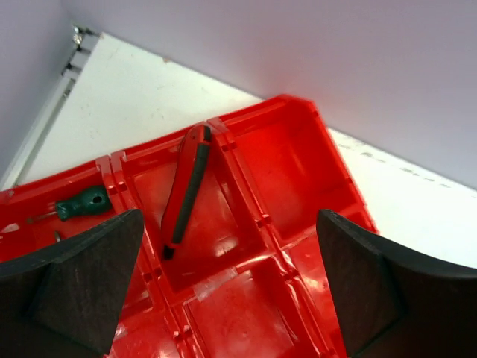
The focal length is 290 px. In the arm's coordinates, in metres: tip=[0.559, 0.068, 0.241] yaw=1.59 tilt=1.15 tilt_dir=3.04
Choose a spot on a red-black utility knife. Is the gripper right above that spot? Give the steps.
Red-black utility knife: at (186, 190)
Where the gripper would land: (193, 239)
Offset right in the picture ≈ -0.013 m
Offset up in the picture ≈ 0.047 m
Picture right, in the arm's axes = (cos(yaw), sin(yaw)) = (cos(1.59), sin(1.59)) = (-0.019, 1.000)
Picture up, in the arm's axes = (-sin(yaw), cos(yaw)) = (-1.000, -0.019)
Move = offset right × picture right + offset up × picture up = -0.013 × (-0.019, 1.000) + 0.047 × (-1.000, -0.019) = (-0.047, -0.014) m
Goal = tip + move = (0.559, 0.068) + (-0.047, -0.014) = (0.512, 0.054) m
Length of the move = √((-0.047)² + (-0.014)²) = 0.049 m
Lined up (within 0.02 m)? 0.049 ≥ 0.02, so no
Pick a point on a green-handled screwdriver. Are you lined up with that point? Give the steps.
Green-handled screwdriver: at (83, 203)
Where the gripper would land: (193, 239)
Offset right in the picture ≈ -0.120 m
Offset up in the picture ≈ 0.036 m
Picture right, in the arm's axes = (cos(yaw), sin(yaw)) = (cos(1.59), sin(1.59)) = (-0.019, 1.000)
Picture up, in the arm's axes = (-sin(yaw), cos(yaw)) = (-1.000, -0.019)
Move = offset right × picture right + offset up × picture up = -0.120 × (-0.019, 1.000) + 0.036 × (-1.000, -0.019) = (-0.034, -0.121) m
Goal = tip + move = (0.559, 0.068) + (-0.034, -0.121) = (0.525, -0.053) m
Length of the move = √((-0.034)² + (-0.121)²) = 0.126 m
Lined up (within 0.02 m)? 0.126 ≥ 0.02, so no
